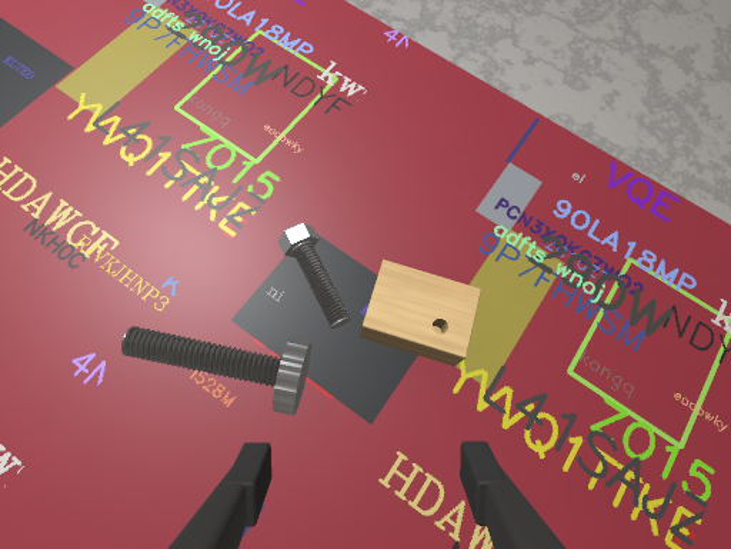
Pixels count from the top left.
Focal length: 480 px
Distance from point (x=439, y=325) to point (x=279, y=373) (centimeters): 12
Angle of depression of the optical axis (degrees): 69
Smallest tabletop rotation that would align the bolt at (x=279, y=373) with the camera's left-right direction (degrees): 11
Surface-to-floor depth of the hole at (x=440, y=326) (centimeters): 2
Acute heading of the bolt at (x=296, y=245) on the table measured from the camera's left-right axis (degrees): 63
